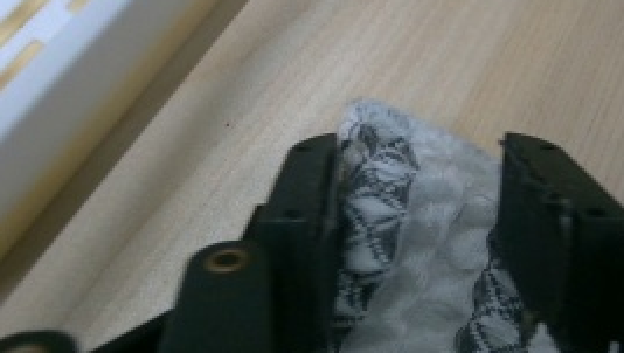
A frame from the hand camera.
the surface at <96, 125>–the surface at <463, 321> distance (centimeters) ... 9
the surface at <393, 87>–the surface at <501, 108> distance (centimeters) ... 3
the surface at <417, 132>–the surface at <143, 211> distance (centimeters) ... 6
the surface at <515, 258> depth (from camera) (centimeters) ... 8
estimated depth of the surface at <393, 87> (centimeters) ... 12
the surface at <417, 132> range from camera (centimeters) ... 10
